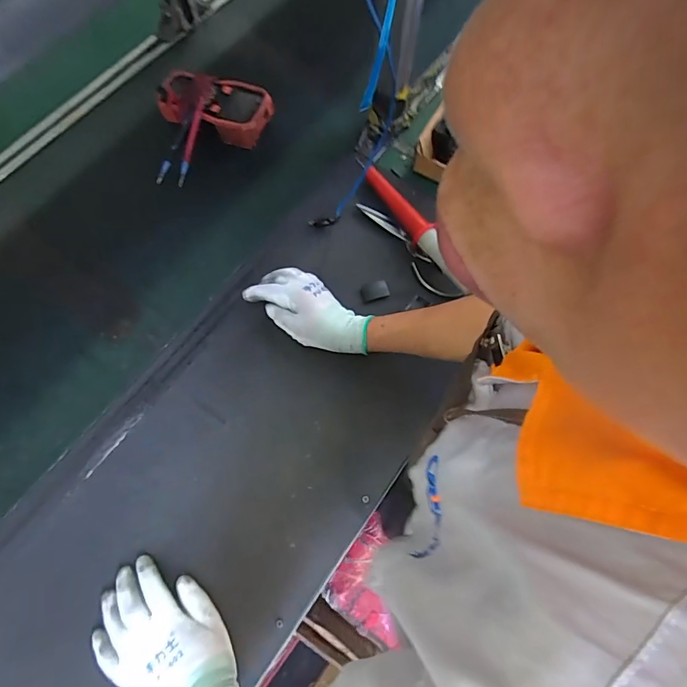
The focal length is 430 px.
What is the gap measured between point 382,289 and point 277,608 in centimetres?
41.9

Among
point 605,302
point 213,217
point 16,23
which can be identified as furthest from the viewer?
point 213,217

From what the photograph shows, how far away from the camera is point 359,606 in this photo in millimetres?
702

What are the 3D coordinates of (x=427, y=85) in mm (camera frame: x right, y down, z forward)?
(147, -452, 753)

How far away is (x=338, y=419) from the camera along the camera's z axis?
56.5 cm

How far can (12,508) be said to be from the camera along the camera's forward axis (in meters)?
0.512

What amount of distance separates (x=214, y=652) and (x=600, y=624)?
45.4cm

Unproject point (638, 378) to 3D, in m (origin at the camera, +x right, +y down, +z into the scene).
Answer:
(0.049, 0.006, 0.071)

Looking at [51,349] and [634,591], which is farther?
[51,349]

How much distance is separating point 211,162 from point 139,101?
0.220 meters

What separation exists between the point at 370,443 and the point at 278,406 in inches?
5.12

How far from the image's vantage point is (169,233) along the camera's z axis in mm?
667

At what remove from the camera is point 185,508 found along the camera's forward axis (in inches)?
20.39

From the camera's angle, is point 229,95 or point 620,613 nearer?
point 620,613

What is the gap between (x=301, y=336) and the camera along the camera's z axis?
21.40 inches

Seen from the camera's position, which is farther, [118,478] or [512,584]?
[118,478]

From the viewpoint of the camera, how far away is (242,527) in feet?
1.681

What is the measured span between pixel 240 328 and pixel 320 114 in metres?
0.410

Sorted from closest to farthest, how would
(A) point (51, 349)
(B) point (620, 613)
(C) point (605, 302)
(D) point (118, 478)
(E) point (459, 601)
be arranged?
(C) point (605, 302), (B) point (620, 613), (E) point (459, 601), (D) point (118, 478), (A) point (51, 349)

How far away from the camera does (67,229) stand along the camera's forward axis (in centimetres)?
66.0

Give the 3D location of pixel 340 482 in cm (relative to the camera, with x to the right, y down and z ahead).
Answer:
(-0.3, 17.2, 53.4)

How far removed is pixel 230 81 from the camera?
27.21 inches

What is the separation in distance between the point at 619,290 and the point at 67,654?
632 millimetres
